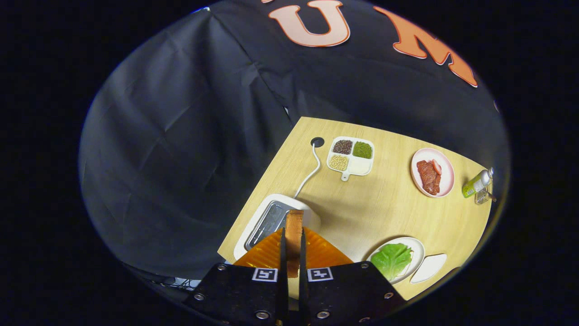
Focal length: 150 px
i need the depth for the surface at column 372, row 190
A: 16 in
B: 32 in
A
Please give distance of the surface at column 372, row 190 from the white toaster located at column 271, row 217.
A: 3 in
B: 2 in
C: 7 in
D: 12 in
D
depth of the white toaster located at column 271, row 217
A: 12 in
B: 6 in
A
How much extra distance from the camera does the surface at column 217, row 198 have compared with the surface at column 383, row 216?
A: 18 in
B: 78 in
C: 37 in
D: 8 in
A
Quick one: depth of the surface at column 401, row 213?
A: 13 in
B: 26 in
A
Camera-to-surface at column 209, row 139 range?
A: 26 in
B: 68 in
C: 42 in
A
